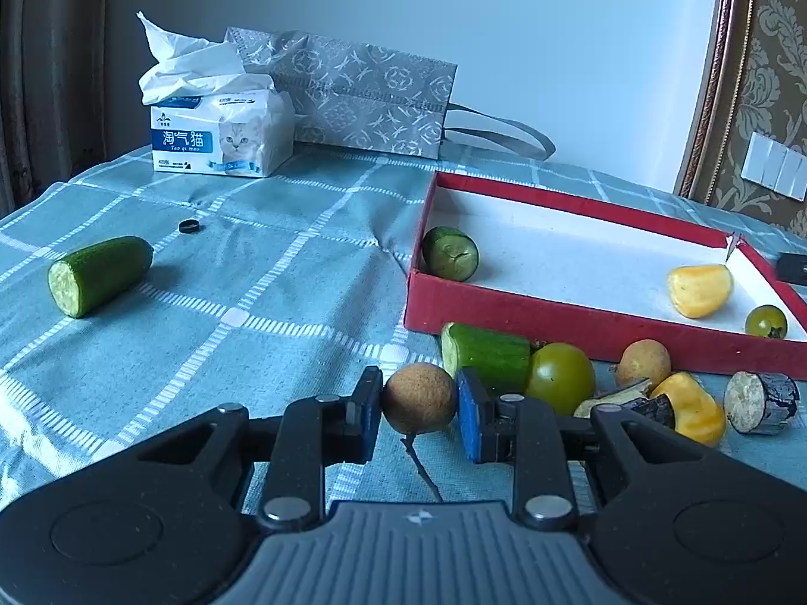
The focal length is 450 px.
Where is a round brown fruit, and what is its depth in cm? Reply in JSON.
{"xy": [419, 395], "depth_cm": 12.9}
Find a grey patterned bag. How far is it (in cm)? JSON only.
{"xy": [358, 97], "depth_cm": 49.4}
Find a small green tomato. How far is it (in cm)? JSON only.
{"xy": [765, 322], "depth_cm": 24.4}
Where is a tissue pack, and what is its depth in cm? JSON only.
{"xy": [218, 135], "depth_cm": 37.5}
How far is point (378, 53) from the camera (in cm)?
46.4
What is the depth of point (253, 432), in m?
0.090
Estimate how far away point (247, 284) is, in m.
0.250
